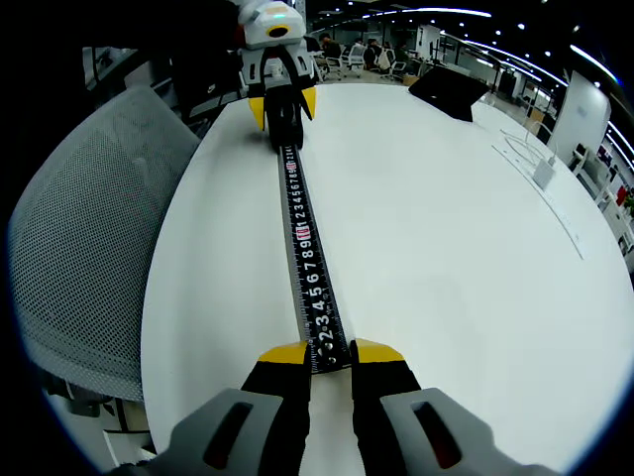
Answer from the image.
At what distance from the camera does the surface at column 245, row 206 appear (cm)? Just the number.
Answer:
20.4
The surface at column 426, row 325 — depth (cm)? Just the number.
Answer:
13.0
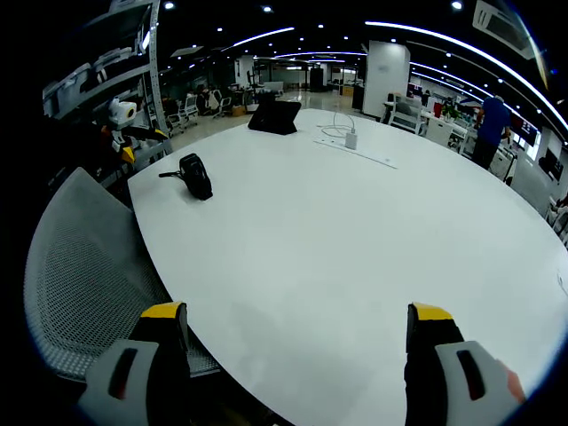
At what distance from the camera does the surface at column 291, row 232 appear (cm)? Just the number.
Answer:
30.2
The surface at column 248, row 100 — depth (cm)? Just the number.
Answer:
453.9
